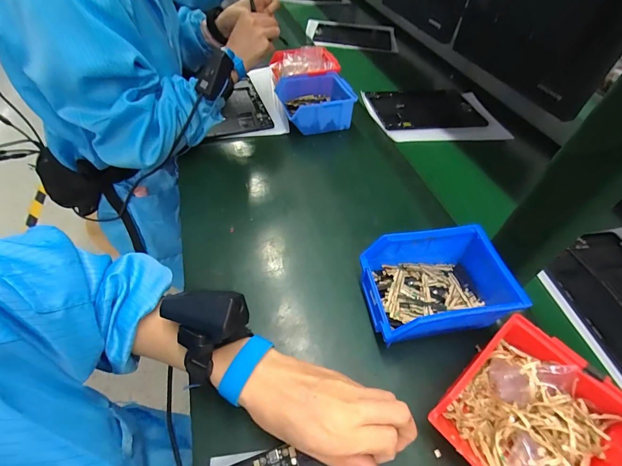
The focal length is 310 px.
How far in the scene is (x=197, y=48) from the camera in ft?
2.13

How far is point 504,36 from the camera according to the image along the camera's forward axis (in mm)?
666

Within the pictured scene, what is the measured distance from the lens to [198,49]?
2.125 ft

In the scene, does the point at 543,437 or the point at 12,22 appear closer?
the point at 543,437

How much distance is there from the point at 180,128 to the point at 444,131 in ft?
1.64

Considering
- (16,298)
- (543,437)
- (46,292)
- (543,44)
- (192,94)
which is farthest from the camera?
(543,44)

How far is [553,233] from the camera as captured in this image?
29.5cm

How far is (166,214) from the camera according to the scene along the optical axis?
0.64 m

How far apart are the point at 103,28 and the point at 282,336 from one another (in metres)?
0.42

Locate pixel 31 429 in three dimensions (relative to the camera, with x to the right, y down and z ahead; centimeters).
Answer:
(-14.5, 10.2, 16.3)

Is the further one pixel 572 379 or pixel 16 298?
pixel 572 379

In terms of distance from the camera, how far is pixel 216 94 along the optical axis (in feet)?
1.59

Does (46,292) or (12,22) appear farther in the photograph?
(12,22)

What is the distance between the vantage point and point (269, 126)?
23.86 inches

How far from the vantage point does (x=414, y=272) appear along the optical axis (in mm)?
381

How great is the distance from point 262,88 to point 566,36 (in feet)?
2.01

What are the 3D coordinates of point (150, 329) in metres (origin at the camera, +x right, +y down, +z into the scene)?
(-0.143, 0.087, 0.281)

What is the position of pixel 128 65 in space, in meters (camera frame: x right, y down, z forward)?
(-0.235, -0.216, 0.405)

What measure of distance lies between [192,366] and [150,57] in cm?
41.5

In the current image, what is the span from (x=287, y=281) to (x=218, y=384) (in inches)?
6.19

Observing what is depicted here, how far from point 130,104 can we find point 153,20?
0.502 feet

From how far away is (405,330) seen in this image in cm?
30.4

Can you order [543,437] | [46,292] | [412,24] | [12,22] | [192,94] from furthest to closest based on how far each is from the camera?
[412,24], [192,94], [12,22], [543,437], [46,292]
